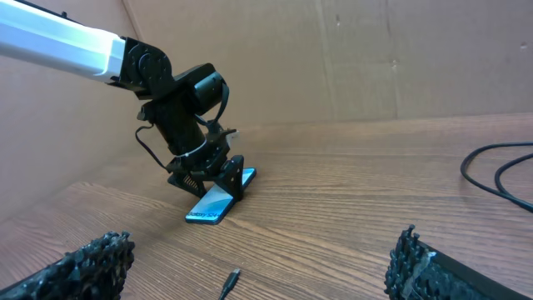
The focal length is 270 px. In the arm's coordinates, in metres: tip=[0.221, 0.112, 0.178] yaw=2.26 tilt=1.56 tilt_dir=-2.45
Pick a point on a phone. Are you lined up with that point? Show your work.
Phone: at (218, 201)
Where the gripper would land if lowered vertically: below the picture
Error right in the picture ≈ -0.139 m
Error up in the picture ≈ 0.325 m
Picture right, in the arm's axes = (cos(yaw), sin(yaw)) = (cos(2.26), sin(2.26)) = (-0.636, 0.772)
Picture up, in the arm's axes = (-sin(yaw), cos(yaw)) = (-0.772, -0.636)
Move = error right * picture right + error up * picture up = -0.139 * (-0.636, 0.772) + 0.325 * (-0.772, -0.636) = (-0.162, -0.314) m
Target = tip + move = (0.221, 0.112) + (-0.162, -0.314) = (0.059, -0.202) m
Length of the move = sqrt((-0.162)^2 + (-0.314)^2) = 0.353 m
Lined up (within 0.02 m)? 0.353 >= 0.02, so no
